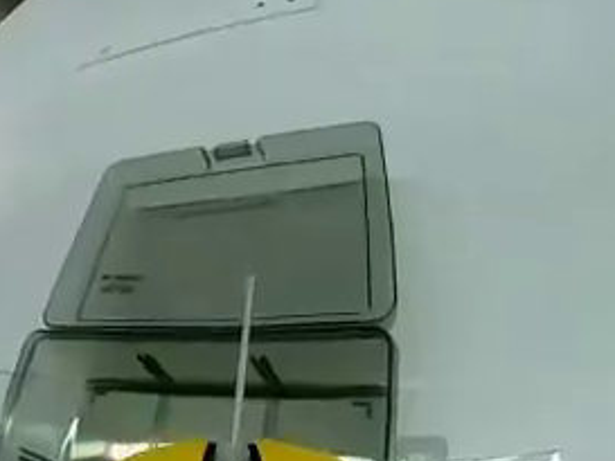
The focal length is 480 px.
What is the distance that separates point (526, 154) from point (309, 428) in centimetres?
19.6

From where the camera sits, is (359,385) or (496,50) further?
(496,50)

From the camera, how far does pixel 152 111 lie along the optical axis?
1.263 feet

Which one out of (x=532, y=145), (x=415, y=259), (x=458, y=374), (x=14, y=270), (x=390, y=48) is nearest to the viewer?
(x=458, y=374)

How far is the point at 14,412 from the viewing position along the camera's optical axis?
0.169m

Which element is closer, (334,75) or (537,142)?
(537,142)

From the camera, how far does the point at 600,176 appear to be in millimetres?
239

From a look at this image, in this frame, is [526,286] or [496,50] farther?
[496,50]

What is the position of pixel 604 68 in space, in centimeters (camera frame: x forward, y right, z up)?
(29.8, 23.4, 12.0)

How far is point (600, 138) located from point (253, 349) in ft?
0.802

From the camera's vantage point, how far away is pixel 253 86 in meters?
0.371

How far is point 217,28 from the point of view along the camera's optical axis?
46.9cm

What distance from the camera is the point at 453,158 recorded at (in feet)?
0.894

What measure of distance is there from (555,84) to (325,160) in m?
0.189

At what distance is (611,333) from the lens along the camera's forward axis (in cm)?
18.3

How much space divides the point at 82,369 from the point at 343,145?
17.7 centimetres

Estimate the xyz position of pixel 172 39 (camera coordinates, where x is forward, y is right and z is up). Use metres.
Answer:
(0.479, -0.142, 0.213)

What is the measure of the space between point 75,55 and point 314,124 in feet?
1.344

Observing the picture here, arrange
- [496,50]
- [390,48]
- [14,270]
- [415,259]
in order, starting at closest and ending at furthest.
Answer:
1. [415,259]
2. [14,270]
3. [496,50]
4. [390,48]

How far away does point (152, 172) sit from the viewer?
26.8 cm

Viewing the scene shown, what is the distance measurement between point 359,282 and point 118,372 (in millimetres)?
123

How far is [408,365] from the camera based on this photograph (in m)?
0.200

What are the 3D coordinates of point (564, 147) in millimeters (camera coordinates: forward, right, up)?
(259, 160, 49)
